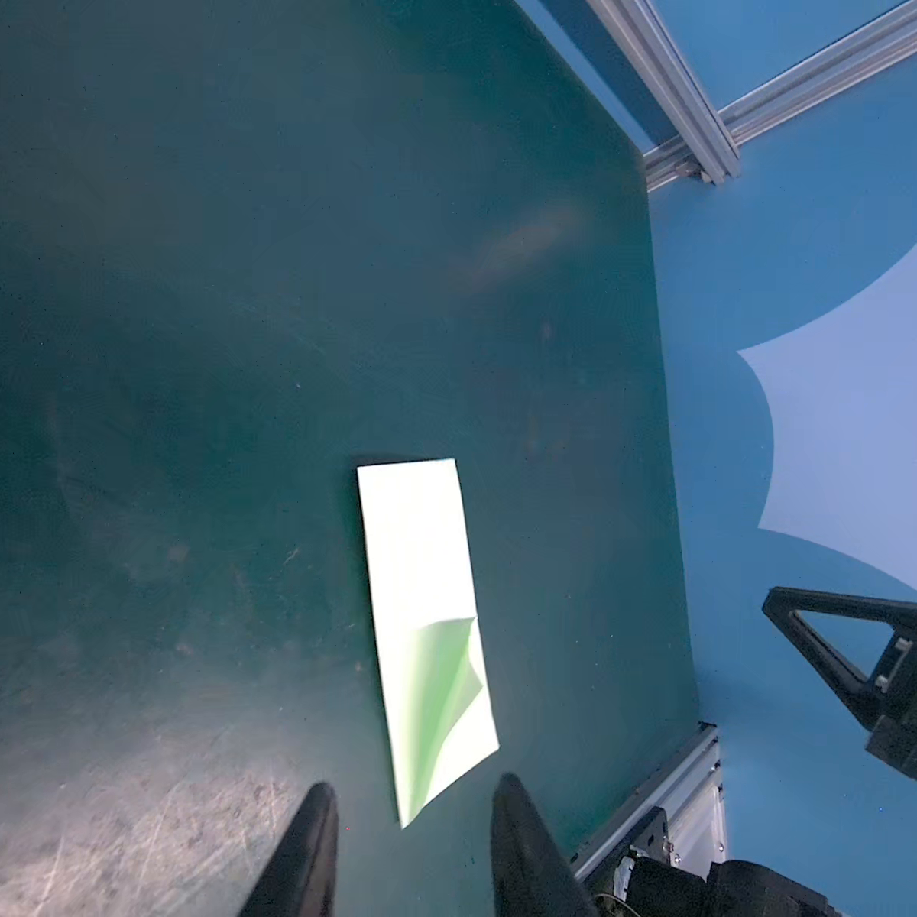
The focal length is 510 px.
Q1. Could you work out how far sideways the hand must move to line up with the paper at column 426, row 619 (centimetres)? Return JSON. Use signs: + is right.
A1. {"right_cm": 0.9}

Q2. Along the approach vector, what's the offset from the TCP to the paper (centimetres)? Return JSON.
A2. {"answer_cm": 19.3}

